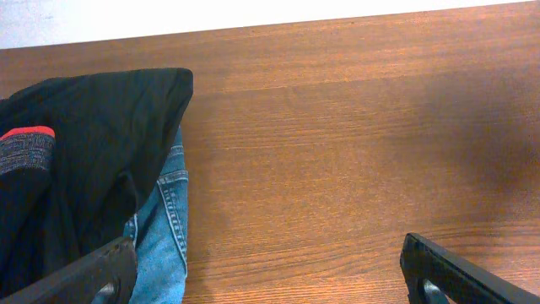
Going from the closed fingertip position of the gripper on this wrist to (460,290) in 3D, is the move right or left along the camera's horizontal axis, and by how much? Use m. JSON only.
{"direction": "right", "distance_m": 0.048}

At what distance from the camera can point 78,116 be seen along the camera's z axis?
304 millimetres

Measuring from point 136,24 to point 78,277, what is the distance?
510mm

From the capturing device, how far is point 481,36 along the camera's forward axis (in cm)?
46.1

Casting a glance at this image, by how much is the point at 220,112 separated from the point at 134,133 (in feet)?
0.476

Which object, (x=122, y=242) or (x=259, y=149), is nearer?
(x=122, y=242)

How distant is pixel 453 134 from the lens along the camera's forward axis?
38.1 cm

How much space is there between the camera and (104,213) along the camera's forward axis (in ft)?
0.821

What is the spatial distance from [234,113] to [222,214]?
152mm

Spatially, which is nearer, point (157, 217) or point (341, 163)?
point (157, 217)

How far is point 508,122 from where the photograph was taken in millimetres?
386

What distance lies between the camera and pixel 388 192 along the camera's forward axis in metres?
0.348

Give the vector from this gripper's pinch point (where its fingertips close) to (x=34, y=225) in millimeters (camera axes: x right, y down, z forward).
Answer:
(-189, 24, 122)

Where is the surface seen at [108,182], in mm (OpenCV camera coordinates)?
(-152, 28, 255)

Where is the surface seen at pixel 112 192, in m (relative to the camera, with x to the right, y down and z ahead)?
(-0.149, 0.037, 0.256)

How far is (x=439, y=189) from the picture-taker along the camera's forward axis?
347 millimetres

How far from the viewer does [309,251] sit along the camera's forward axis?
320 mm

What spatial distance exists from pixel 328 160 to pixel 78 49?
477mm

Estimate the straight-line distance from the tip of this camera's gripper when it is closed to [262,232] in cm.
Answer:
24.5

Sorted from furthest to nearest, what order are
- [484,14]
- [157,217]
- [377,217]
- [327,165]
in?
[484,14] > [327,165] > [377,217] > [157,217]

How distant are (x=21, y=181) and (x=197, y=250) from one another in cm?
18.1

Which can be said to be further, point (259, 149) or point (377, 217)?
point (259, 149)

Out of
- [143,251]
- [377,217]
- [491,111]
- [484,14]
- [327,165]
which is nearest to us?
[143,251]

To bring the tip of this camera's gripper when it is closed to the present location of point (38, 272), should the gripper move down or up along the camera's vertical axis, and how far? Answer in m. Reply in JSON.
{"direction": "down", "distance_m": 0.059}

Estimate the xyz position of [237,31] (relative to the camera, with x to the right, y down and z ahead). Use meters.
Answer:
(-0.060, -0.217, 0.490)

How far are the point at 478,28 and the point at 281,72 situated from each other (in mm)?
355

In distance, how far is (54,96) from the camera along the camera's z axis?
13.17 inches
